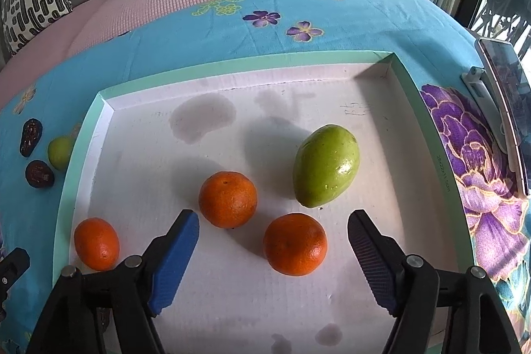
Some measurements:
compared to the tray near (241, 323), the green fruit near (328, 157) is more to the right in this shot.
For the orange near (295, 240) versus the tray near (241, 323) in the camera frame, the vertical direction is up.
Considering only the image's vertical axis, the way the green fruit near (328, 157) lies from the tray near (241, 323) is up.
